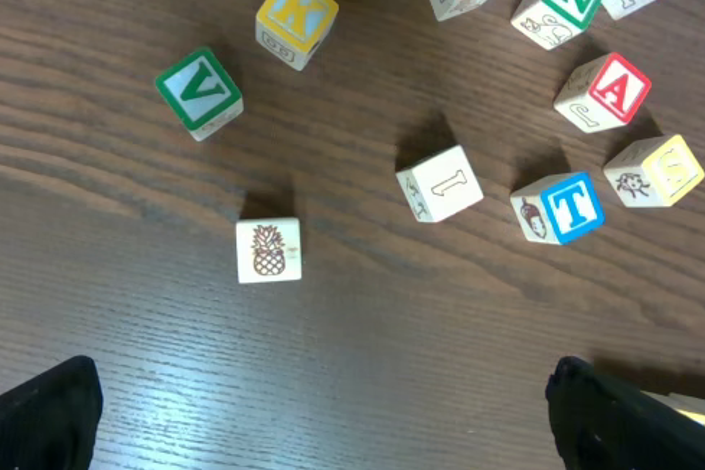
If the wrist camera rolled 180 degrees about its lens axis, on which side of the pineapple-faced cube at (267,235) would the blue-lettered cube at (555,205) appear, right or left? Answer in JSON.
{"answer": "left"}
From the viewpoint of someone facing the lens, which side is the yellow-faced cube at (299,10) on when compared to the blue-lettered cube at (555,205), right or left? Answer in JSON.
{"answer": "right"}
